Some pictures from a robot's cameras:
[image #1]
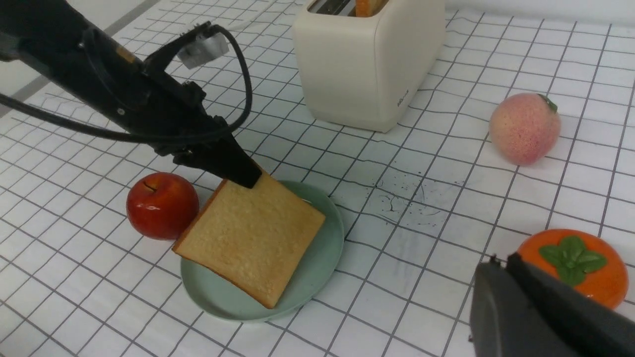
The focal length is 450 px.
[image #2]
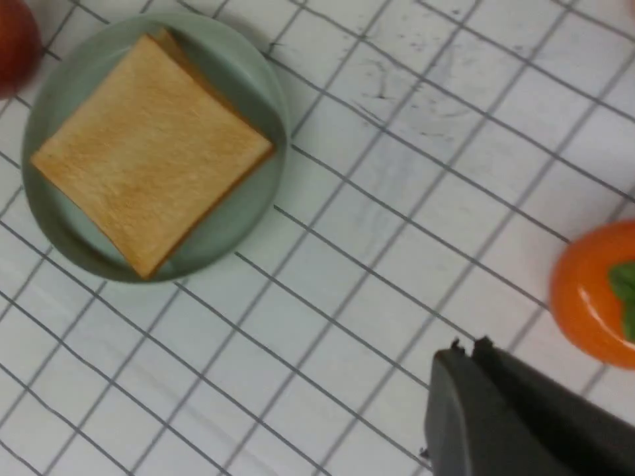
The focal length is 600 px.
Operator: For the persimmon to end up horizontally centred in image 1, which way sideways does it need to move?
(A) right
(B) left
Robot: (B) left
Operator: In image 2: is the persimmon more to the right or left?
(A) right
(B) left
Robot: (A) right
